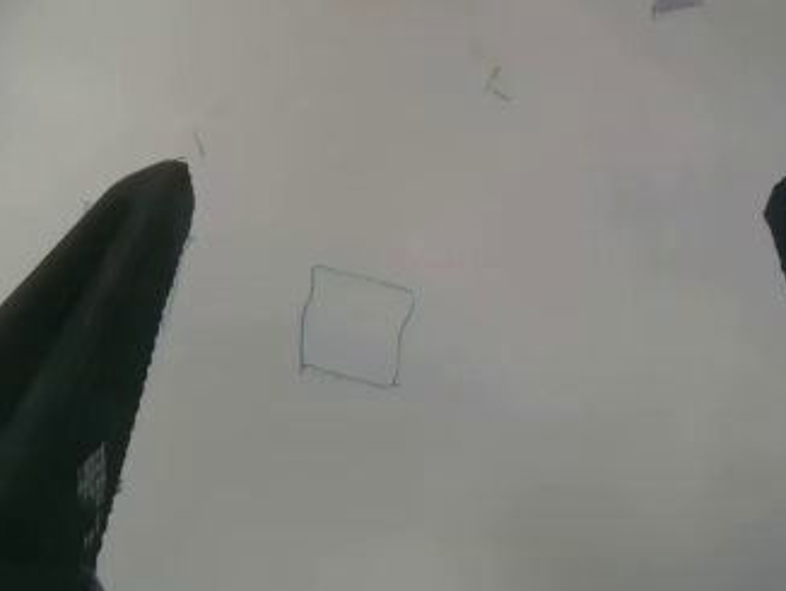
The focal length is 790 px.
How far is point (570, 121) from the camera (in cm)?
39.3
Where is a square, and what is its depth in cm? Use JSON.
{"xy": [358, 312], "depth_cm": 37.2}
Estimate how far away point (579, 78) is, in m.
0.396
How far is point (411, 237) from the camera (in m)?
0.379
